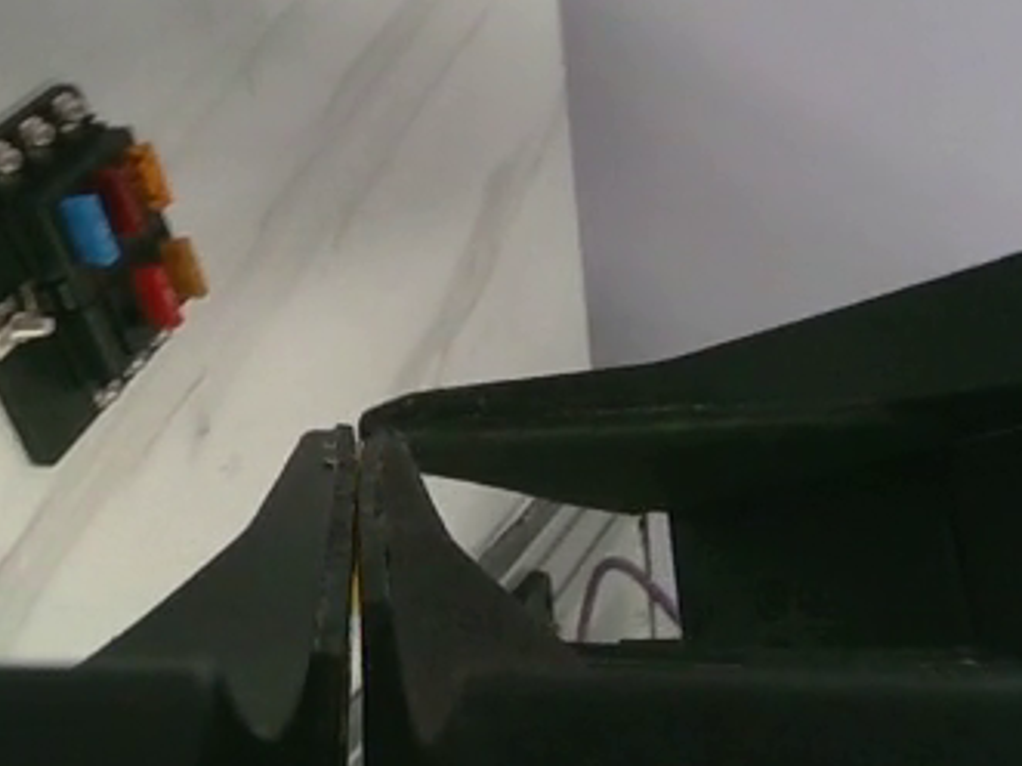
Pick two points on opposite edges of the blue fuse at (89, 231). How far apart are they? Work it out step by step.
Physical size ≈ 1.9 cm
Edge pixels: (76, 197), (103, 266)
Size in the image = √((103 − 76)² + (266 − 197)²) = 74 px
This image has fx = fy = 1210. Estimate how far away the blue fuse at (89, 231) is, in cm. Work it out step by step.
Depth = focal length × physical size ÷ size in the image = 1210 × 1.9 ÷ 74 = 31.1 cm
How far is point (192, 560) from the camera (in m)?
0.393
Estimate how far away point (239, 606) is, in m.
0.089
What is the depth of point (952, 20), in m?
0.678
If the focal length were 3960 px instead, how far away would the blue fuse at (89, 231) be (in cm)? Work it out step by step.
Depth = focal length × physical size ÷ size in the image = 3960 × 1.9 ÷ 74 = 101.7 cm
